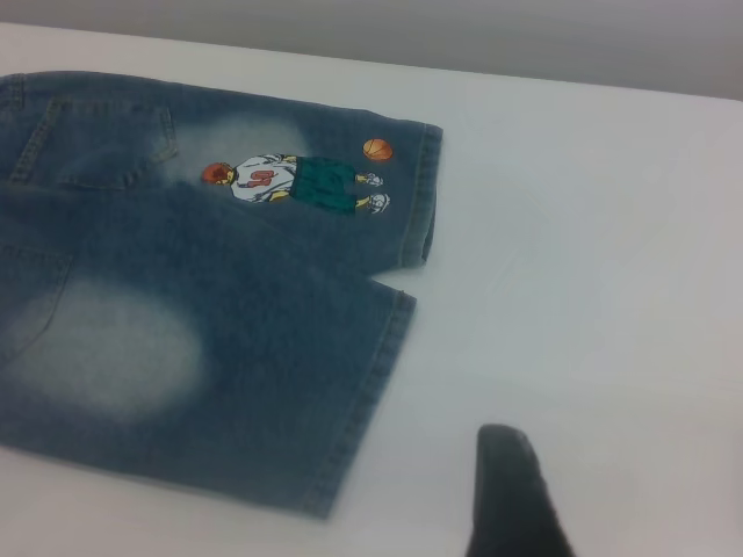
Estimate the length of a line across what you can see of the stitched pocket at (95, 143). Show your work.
Physical size ≈ 13.0 cm
Opposite edges: (28, 141), (175, 147)
Size in pixels = sqrt((175 - 28)^2 + (147 - 141)^2) = 147 px
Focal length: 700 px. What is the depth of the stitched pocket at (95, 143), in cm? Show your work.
Depth = focal length * physical size / size in pixels = 700 * 13.0 / 147 = 61.9 cm
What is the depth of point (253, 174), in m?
0.616
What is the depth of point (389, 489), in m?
0.441
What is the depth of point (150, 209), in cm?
57.3
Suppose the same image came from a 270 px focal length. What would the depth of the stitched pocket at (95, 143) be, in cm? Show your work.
Depth = focal length * physical size / size in pixels = 270 * 13.0 / 147 = 23.9 cm
